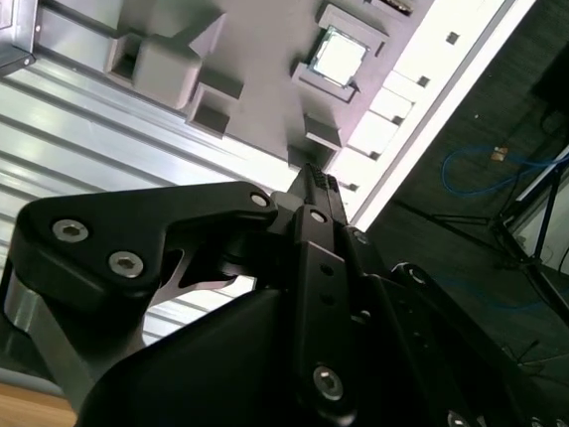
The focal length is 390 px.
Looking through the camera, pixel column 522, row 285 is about 162.9 centimetres away.
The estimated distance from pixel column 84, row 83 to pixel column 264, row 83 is 16.0 centimetres.
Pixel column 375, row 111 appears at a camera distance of 35.9 centimetres.
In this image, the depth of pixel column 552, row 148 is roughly 127.9 centimetres.
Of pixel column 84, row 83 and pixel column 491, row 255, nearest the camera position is pixel column 84, row 83.
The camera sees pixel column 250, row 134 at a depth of 36.5 centimetres.
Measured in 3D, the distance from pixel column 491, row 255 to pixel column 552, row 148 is 46.4 centimetres.
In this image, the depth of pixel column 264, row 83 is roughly 33.9 centimetres.
